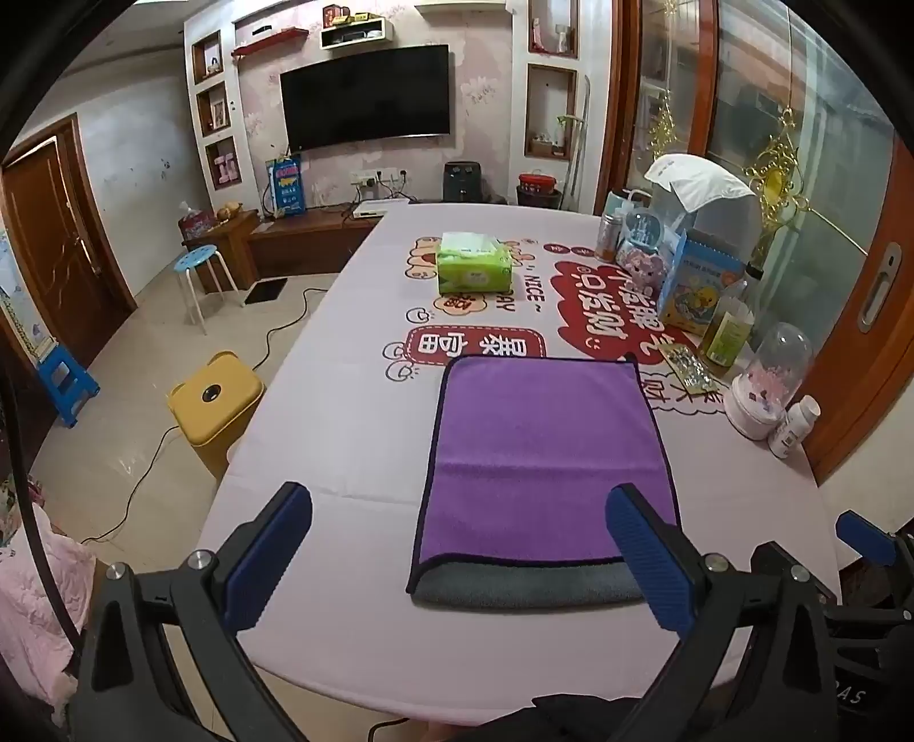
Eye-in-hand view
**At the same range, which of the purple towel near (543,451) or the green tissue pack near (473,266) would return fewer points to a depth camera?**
the green tissue pack

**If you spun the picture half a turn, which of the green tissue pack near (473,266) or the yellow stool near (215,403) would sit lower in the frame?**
the green tissue pack

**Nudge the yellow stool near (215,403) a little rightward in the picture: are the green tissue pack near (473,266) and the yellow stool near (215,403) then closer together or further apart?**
closer together

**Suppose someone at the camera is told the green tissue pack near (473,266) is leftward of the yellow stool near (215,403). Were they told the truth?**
no

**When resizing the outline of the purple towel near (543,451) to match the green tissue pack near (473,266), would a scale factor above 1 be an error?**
yes

